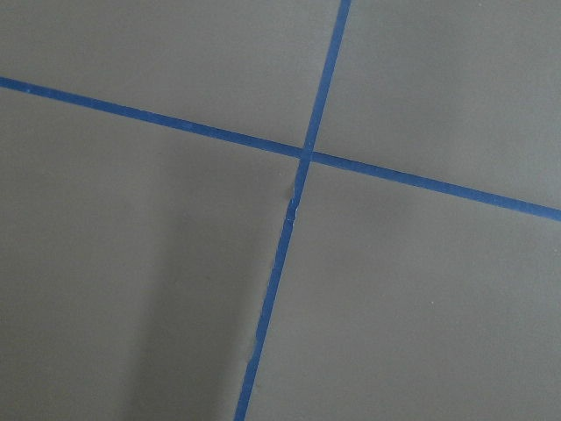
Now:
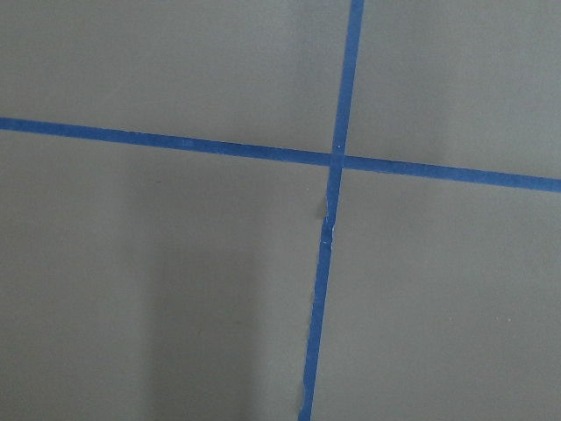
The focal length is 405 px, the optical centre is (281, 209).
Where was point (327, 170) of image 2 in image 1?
[297, 161]
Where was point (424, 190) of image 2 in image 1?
[374, 187]
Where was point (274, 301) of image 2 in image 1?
[241, 263]
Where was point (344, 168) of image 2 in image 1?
[311, 162]
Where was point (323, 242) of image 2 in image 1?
[287, 219]
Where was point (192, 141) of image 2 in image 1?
[192, 124]
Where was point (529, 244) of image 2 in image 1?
[454, 241]
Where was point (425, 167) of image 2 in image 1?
[376, 168]
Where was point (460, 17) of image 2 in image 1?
[417, 54]
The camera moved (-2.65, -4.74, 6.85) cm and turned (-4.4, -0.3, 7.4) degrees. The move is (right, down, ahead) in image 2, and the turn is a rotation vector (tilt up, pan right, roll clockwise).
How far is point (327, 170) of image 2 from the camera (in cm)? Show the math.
In image 1: (297, 161)
Lens distortion: small
Without the rotation = (297, 161) rotated by (4.4, 0.3, -7.4) degrees = (291, 127)
Parallax in y = 127 - 170 = -43 px
Pixels from centre = 127 - 209 = -82 px
Depth = (focal length * move down - pixels from centre * move ahead) / parallax = (405 * (-4.74) - (-82) * 6.85) / (-43) = (-1919.7 - (-561.7)) / (-43) = -1358 / (-43) = 31.6 cm
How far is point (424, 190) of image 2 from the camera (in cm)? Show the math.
In image 1: (374, 187)
Lens distortion: small
Without the rotation = (374, 187) rotated by (4.4, 0.3, -7.4) degrees = (371, 144)
Parallax in x = 371 - 424 = -53 px
Pixels from centre = 371 - 281 = 90 px
Depth = (focal length * move right - pixels from centre * move ahead) / parallax = (405 * (-2.65) - 90 * 6.85) / (-53) = (-1073.25 - 616.5) / (-53) = -1689.75 / (-53) = 31.9 cm
